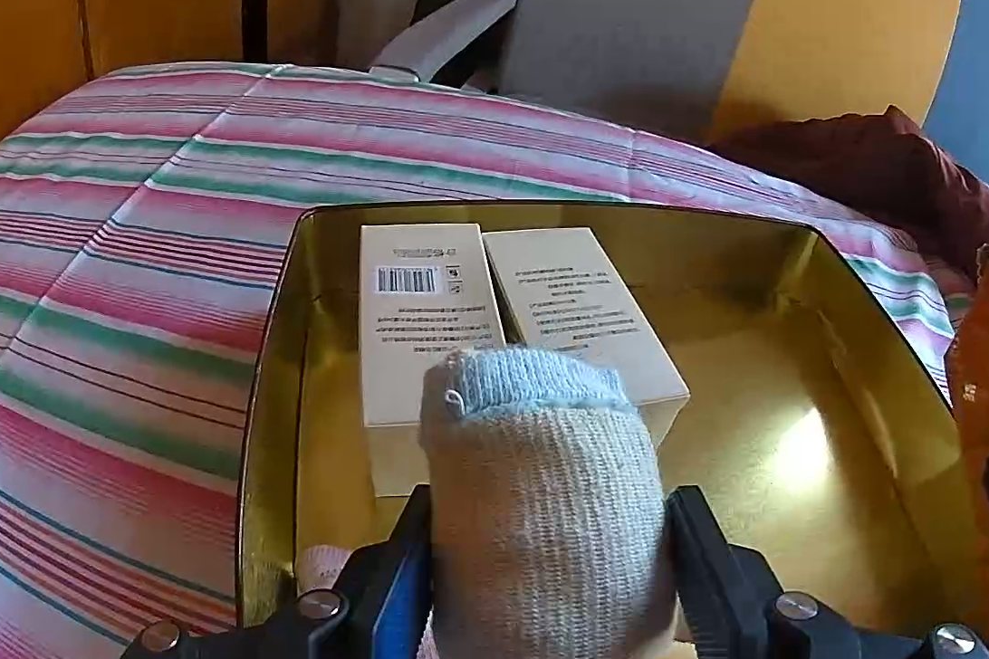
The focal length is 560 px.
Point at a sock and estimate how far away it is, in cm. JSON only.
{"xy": [550, 540], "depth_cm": 9.4}
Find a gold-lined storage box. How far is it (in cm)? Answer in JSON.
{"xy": [817, 438], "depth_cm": 24.9}
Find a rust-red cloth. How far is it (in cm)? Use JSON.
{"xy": [877, 165], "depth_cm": 45.4}
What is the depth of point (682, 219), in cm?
27.3
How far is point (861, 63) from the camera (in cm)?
75.7
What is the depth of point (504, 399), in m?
0.10
